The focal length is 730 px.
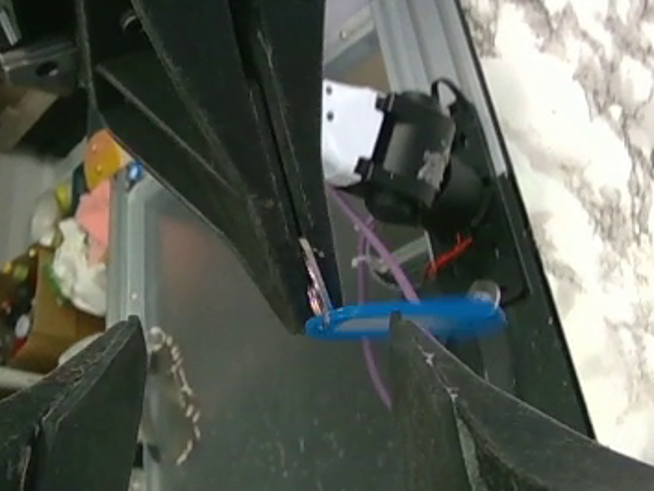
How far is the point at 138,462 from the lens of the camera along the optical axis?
2.737ft

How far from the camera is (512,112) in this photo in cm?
62.3

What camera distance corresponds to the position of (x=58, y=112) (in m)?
2.55

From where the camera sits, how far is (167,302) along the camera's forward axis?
0.89 m

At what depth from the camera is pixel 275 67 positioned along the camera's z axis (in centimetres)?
14.7

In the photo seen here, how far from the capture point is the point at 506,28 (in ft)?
2.15

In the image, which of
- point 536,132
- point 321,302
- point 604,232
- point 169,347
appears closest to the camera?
point 321,302

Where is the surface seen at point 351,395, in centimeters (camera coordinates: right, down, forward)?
(2.1, 13.3, 64.9)

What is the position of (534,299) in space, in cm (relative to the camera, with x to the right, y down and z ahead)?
(15.6, 4.0, 55.8)

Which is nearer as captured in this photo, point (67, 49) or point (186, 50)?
point (186, 50)

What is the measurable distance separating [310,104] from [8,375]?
2149mm

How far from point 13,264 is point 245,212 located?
2280 millimetres

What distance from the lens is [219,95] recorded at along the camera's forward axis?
5.68 inches

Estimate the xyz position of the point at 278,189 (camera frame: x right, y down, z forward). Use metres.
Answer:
(-0.011, -0.012, 0.157)

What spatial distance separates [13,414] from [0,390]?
225.5cm

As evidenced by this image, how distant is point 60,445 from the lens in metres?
0.09

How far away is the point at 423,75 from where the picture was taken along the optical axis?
2.322 ft

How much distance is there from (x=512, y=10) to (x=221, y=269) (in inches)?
16.32

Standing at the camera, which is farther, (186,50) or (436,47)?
(436,47)

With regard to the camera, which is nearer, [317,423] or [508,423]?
[508,423]

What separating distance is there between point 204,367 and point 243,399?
0.08 metres

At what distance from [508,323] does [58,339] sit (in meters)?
1.82

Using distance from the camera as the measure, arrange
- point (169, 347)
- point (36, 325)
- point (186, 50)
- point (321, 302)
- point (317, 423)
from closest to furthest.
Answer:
point (186, 50)
point (321, 302)
point (317, 423)
point (169, 347)
point (36, 325)
